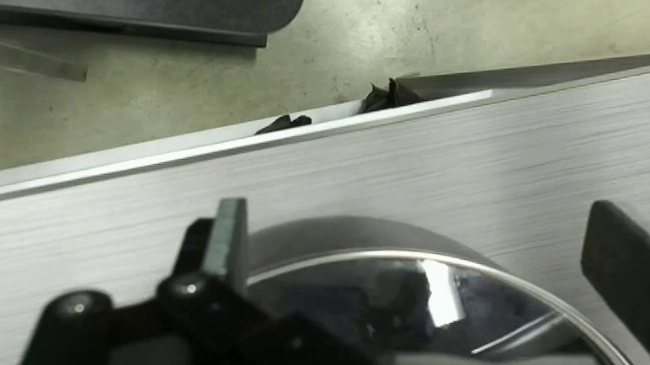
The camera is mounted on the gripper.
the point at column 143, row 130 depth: 1.34m.
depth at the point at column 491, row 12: 1.41m.
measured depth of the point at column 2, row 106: 1.29m.
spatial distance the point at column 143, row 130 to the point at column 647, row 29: 1.18m.
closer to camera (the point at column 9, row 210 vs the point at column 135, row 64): The point at column 9, row 210.
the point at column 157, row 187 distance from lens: 0.32m.
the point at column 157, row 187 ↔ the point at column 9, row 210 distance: 0.08m.
